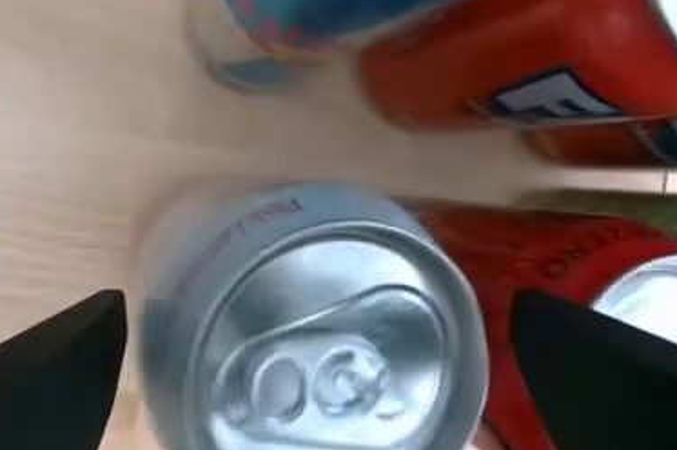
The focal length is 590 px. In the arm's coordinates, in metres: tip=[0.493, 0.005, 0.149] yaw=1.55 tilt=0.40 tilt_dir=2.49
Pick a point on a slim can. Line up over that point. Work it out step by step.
Slim can: pixel (316, 349)
Where the gripper would land: (327, 308)
Offset right in the picture ~ -0.004 m
Offset up in the picture ~ -0.006 m
Picture right, in the arm's axes = (cos(yaw), sin(yaw)) = (cos(1.55), sin(1.55)) = (0.021, 1.000)
Picture up, in the arm's axes = (-sin(yaw), cos(yaw)) = (-1.000, 0.021)
Move = offset right * picture right + offset up * picture up = -0.004 * (0.021, 1.000) + (-0.006) * (-1.000, 0.021) = (0.006, -0.004) m
Goal = tip + move = (0.493, 0.005) + (0.006, -0.004) = (0.499, 0.001) m
Distance to move = sqrt(0.006**2 + (-0.004)**2) = 0.007 m
Lined up already (within 0.02 m)? 0.007 < 0.02, so yes
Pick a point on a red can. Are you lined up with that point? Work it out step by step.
Red can: pixel (656, 20)
Where the gripper would land: (327, 308)
Offset right in the picture ~ 0.064 m
Offset up in the picture ~ 0.054 m
Picture right, in the arm's axes = (cos(yaw), sin(yaw)) = (cos(1.55), sin(1.55)) = (0.021, 1.000)
Picture up, in the arm's axes = (-sin(yaw), cos(yaw)) = (-1.000, 0.021)
Move = offset right * picture right + offset up * picture up = 0.064 * (0.021, 1.000) + 0.054 * (-1.000, 0.021) = (-0.053, 0.065) m
Goal = tip + move = (0.493, 0.005) + (-0.053, 0.065) = (0.440, 0.070) m
Distance to move = sqrt((-0.053)**2 + 0.065**2) = 0.084 m
Lined up (within 0.02 m)? 0.084 >= 0.02, so no
